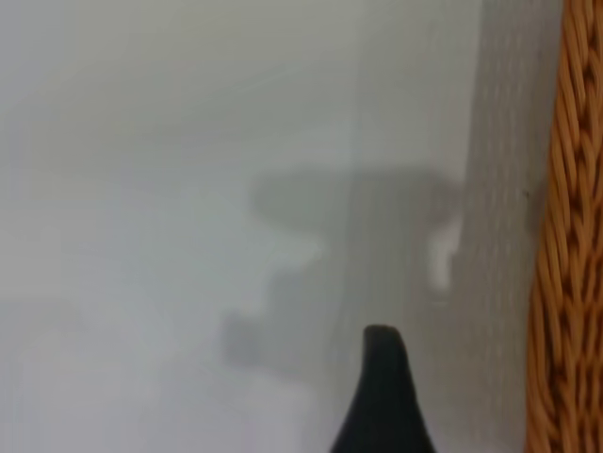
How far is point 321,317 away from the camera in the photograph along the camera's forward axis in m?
0.29

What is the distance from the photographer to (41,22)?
0.31 metres

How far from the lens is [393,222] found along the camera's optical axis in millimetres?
284

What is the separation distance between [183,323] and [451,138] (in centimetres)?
16.2

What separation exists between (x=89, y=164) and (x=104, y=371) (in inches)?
4.17

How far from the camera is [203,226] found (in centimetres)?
29.4

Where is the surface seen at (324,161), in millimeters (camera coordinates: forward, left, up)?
(290, -8, 36)

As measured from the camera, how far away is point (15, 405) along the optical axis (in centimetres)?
29.7

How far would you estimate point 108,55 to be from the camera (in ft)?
1.00

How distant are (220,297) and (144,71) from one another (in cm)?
12.4

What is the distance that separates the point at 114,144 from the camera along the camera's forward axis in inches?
11.83

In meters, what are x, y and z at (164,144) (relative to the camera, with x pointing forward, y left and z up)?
(0.298, 0.074, 0.046)

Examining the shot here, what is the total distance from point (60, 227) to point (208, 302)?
86mm

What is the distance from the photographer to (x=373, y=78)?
0.29 metres

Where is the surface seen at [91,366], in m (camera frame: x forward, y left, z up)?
(0.295, 0.109, -0.068)

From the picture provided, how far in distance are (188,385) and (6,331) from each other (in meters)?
0.10

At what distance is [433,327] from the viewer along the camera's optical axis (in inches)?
10.90
